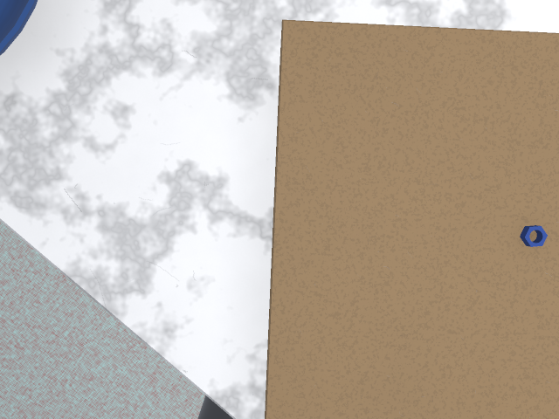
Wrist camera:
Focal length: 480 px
How far is the box near <414, 224> from where the picture was taken?
A. 44.4cm
B. 161.8cm
C. 84.8cm
D. 23.3cm
Answer:
D. 23.3cm
What's the range from the camera to the nut near <539, 237>?
A. 41.0cm
B. 72.6cm
C. 23.1cm
D. 128.7cm
Answer:
C. 23.1cm
the point at <144, 252> vs the point at <481, 349>, which is further away
A. the point at <481, 349>
B. the point at <144, 252>
Answer:
B. the point at <144, 252>
Which is the far one, the point at <64, 226> or the point at <498, 149>?
A. the point at <498, 149>
B. the point at <64, 226>
Answer:
B. the point at <64, 226>
How much is the distance from the point at <67, 32> to the nut near <539, 237>?
A. 4.8cm
B. 30.4cm
C. 8.9cm
D. 16.4cm
Answer:
B. 30.4cm
Estimate the camera's range to the point at <67, 32>.
A. 31.0cm
B. 54.2cm
Answer:
A. 31.0cm
Which sits in front relative to the camera, the point at <186, 286> or the point at <331, 176>?
A. the point at <186, 286>
B. the point at <331, 176>
Answer:
B. the point at <331, 176>
